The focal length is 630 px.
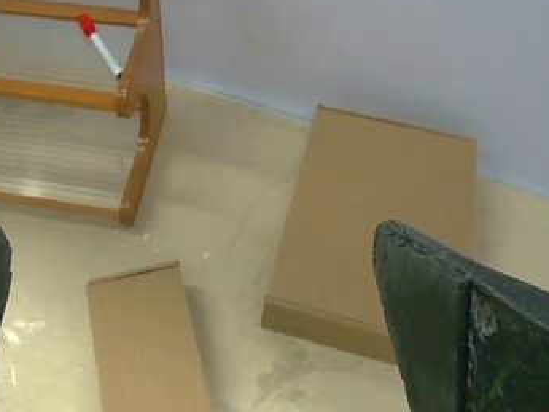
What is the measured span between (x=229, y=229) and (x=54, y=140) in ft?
0.83

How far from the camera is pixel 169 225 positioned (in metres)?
0.70

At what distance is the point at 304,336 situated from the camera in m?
0.63

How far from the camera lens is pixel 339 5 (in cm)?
68.1

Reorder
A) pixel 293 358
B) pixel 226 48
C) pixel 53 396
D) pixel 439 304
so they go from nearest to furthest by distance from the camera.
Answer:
1. pixel 439 304
2. pixel 53 396
3. pixel 293 358
4. pixel 226 48

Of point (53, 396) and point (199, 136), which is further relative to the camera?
point (199, 136)

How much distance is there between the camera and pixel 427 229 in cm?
65.4

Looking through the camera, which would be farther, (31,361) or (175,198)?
(175,198)

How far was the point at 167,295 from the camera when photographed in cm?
59.7

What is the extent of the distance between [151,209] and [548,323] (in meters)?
0.65

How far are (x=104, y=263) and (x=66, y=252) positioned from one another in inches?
1.80

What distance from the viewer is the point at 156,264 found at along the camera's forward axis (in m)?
0.67

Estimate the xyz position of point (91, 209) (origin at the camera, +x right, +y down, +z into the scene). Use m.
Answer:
(-0.201, 0.004, 0.671)

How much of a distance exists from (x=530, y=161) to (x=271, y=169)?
0.30 meters

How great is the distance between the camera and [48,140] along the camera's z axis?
752 millimetres

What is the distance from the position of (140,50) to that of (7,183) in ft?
0.80

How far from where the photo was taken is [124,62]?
2.063ft

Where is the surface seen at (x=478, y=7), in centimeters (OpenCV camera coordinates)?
(20.1, -19.8, 63.5)

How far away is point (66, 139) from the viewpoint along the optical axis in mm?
756

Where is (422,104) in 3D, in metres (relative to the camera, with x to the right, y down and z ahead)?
(0.170, -0.119, 0.748)

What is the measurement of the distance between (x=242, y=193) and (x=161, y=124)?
0.14 metres

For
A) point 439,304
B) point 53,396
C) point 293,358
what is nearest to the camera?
point 439,304
